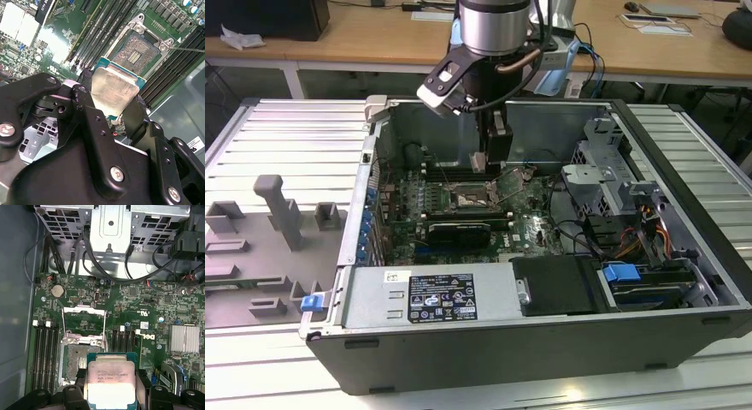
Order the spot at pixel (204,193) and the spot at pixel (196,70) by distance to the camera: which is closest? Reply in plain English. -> For the spot at pixel (204,193) versus the spot at pixel (196,70), closer to the camera is the spot at pixel (204,193).
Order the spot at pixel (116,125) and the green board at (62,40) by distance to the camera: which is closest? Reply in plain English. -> For the spot at pixel (116,125) versus the green board at (62,40), closer to the camera is the green board at (62,40).
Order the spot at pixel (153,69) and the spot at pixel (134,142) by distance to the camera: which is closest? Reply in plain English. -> For the spot at pixel (153,69) versus the spot at pixel (134,142), closer to the camera is the spot at pixel (134,142).
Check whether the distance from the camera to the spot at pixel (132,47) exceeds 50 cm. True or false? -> False
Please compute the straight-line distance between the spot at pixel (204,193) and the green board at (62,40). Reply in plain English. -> The spot at pixel (204,193) and the green board at (62,40) are 23.3 cm apart.
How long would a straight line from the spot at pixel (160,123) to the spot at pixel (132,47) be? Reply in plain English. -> The spot at pixel (160,123) and the spot at pixel (132,47) sit about 12.9 cm from each other.
